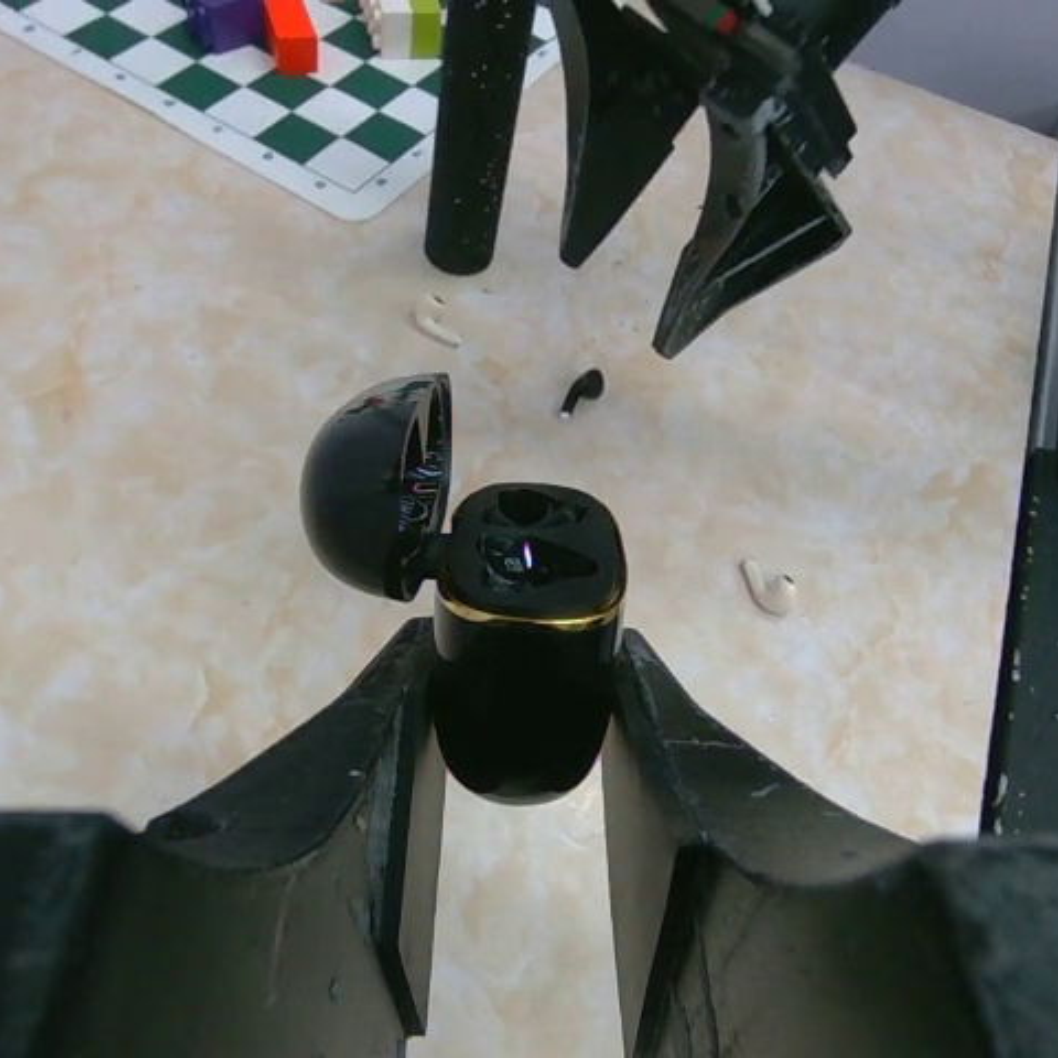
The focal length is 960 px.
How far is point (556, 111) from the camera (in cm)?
62.3
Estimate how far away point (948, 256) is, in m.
0.601
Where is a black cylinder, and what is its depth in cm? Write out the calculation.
Pixel: (474, 131)
Edge pixels: (437, 127), (513, 141)
Span in pixels = sqrt((513 - 437)^2 + (141 - 127)^2) = 77 px
Actual span: about 3.7 cm
Depth = focal length * actual span / span in pixels = 960 * 3.7 / 77 = 46.1 cm
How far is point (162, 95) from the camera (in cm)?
56.8
